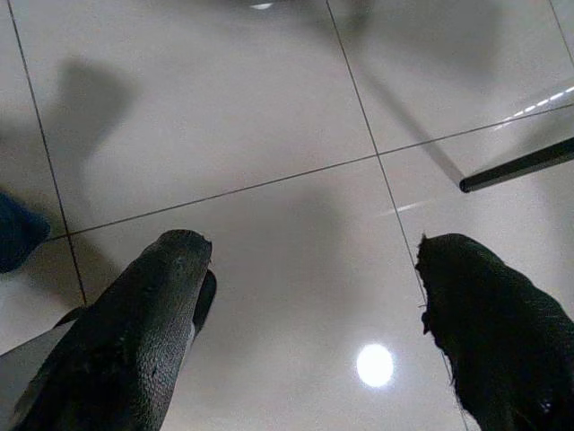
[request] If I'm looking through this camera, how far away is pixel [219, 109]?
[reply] 66.2cm
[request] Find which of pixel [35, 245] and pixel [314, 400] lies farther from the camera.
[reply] pixel [314, 400]
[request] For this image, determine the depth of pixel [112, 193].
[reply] 60.7cm
